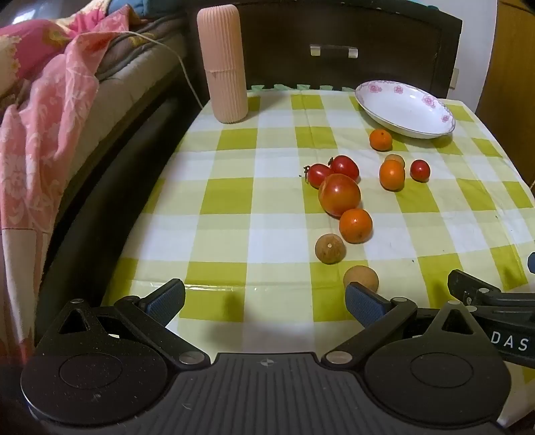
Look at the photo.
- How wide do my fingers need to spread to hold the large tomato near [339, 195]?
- The large tomato near [339, 195]: about 4.2 centimetres.
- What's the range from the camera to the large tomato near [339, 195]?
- 22.9 centimetres, roughly.
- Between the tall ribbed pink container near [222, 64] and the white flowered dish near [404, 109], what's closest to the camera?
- Closer: the tall ribbed pink container
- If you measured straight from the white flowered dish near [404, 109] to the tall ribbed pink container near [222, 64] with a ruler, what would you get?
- The distance is about 32.8 centimetres.
